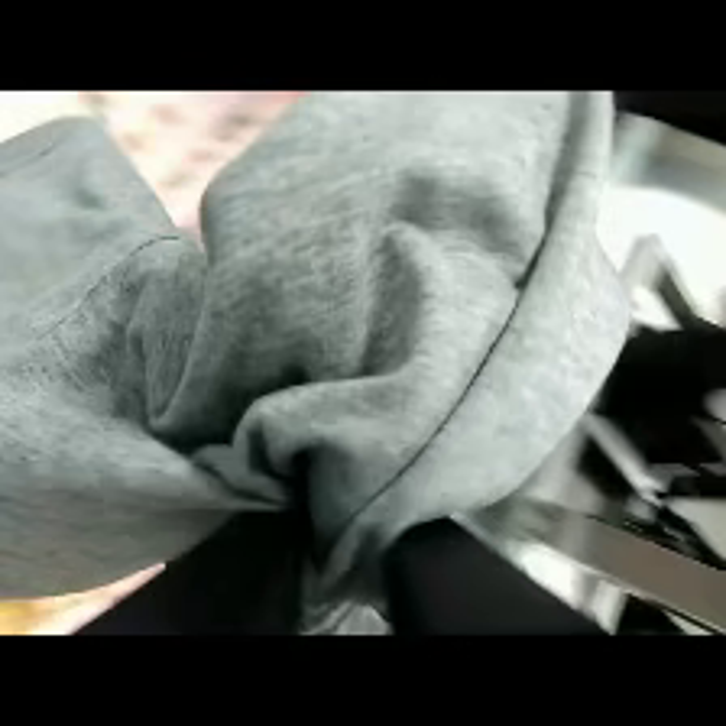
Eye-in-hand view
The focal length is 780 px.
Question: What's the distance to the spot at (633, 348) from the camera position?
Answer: around 68.0 cm

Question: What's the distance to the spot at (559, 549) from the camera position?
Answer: around 55.8 cm

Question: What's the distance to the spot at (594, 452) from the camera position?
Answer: around 69.0 cm

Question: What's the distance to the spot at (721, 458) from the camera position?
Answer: around 66.8 cm

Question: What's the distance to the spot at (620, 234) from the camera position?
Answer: around 75.6 cm

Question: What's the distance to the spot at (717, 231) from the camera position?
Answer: around 88.5 cm

